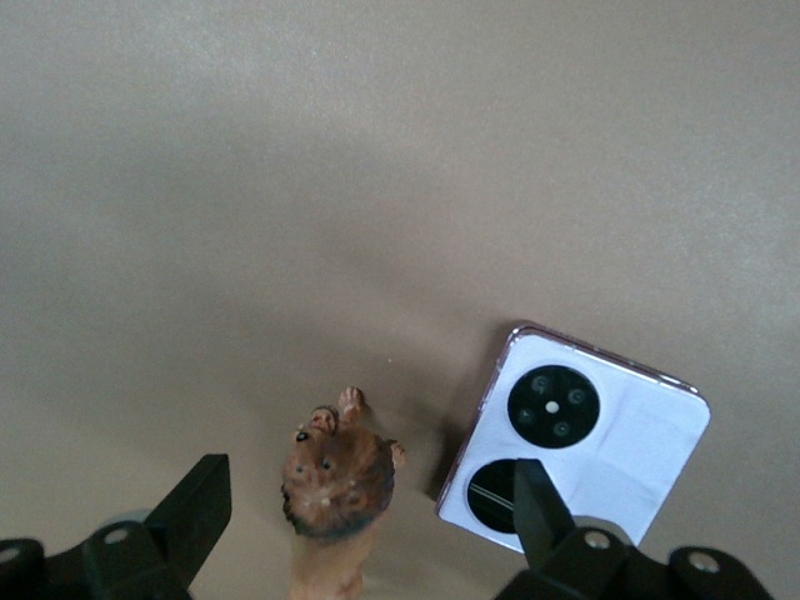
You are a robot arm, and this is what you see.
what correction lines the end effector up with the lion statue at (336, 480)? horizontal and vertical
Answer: 0.8 cm left; 1.8 cm up.
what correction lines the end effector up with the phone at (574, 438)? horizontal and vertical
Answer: 7.0 cm right; 1.5 cm up.
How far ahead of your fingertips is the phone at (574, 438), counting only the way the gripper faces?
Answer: About 0.7 cm.
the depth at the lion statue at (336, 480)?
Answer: About 13.1 cm.
